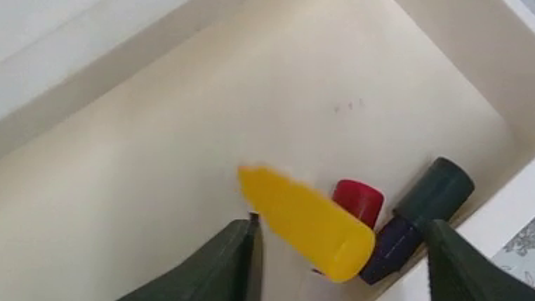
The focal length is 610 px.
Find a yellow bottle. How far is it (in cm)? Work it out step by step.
Pixel: (325, 234)
Endpoints: (284, 240), (318, 193)
Apparent span = √((318 − 284)² + (240 − 193)²) = 58 px
Actual span ≈ 2.1 cm
Depth = focal length × actual span / apparent span = 610 × 2.1 / 58 = 22.1 cm
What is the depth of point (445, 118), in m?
0.269
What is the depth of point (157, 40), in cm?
19.1
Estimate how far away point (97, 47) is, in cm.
18.3
